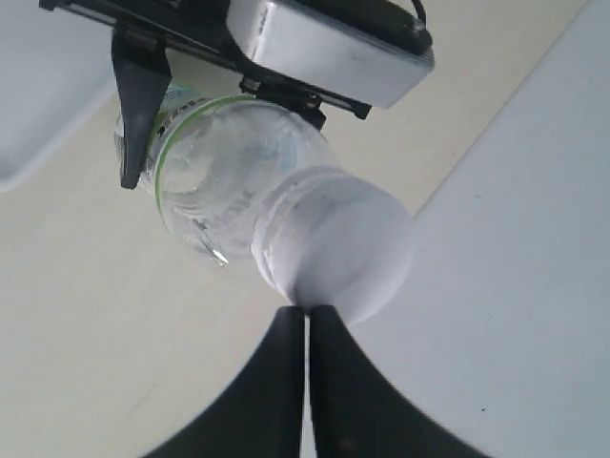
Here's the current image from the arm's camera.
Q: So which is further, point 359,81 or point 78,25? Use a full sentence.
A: From the camera's viewpoint, the farther of point 359,81 and point 78,25 is point 78,25.
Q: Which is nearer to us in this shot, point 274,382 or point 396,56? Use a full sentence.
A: Of point 274,382 and point 396,56, the camera is closer to point 274,382.
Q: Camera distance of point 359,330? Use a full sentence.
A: Measured from the camera, point 359,330 is 46.3 centimeters away.
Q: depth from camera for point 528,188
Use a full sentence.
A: The image puts point 528,188 at a depth of 42.1 centimeters.
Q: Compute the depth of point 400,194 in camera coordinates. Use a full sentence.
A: Seen from the camera, point 400,194 lies at a depth of 47.2 centimeters.
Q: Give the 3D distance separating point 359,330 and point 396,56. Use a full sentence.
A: Going straight from point 359,330 to point 396,56 covers 35.5 centimeters.
